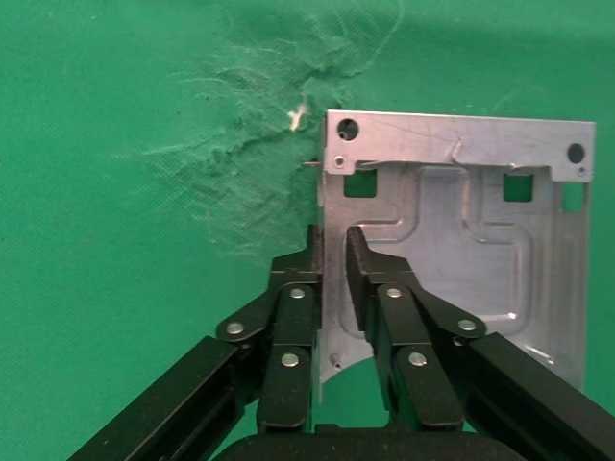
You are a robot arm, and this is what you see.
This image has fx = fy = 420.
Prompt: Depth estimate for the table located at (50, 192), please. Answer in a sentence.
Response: The distance from the camera to the table located at (50, 192) is 16.9 centimetres.

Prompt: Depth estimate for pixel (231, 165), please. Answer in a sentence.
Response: The distance from the camera to pixel (231, 165) is 17.6 centimetres.

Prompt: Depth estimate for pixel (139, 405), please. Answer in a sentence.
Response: The distance from the camera to pixel (139, 405) is 7.6 centimetres.

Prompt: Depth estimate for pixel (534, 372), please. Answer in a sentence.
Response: The distance from the camera to pixel (534, 372) is 8.1 centimetres.

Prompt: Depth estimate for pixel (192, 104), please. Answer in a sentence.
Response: The distance from the camera to pixel (192, 104) is 17.4 centimetres.

